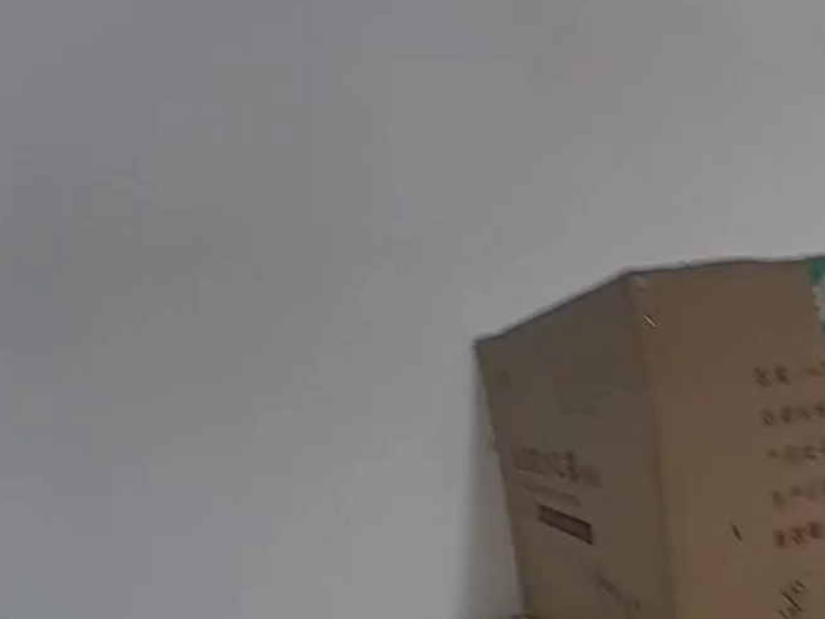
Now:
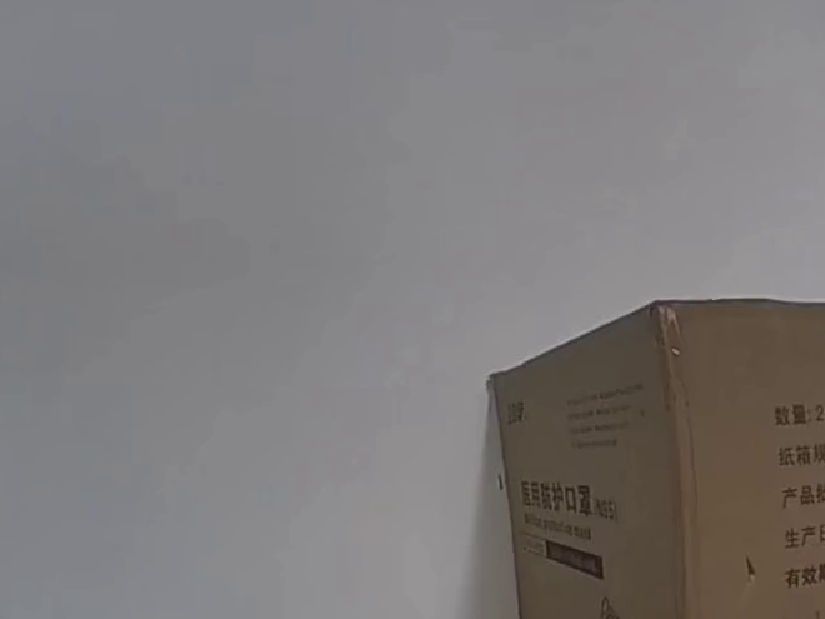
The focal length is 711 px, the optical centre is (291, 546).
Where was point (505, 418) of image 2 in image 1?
[492, 383]
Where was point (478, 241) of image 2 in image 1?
[451, 204]
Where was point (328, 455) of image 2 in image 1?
[316, 432]
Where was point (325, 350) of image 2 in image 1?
[305, 327]
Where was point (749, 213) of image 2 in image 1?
[728, 153]
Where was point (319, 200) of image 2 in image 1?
[287, 176]
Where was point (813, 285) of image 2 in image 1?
[792, 240]
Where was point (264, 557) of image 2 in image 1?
[261, 538]
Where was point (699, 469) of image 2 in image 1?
[677, 437]
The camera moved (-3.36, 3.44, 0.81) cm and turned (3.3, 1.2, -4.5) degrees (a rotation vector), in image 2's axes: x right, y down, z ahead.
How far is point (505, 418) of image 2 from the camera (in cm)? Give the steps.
In image 1: (492, 383)
Lens distortion: too large to triangulate
Depth by eye ≈ 117.0 cm
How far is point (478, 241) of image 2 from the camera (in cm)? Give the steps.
In image 1: (451, 204)
Lens distortion: too large to triangulate
Depth by eye ≈ 118.5 cm
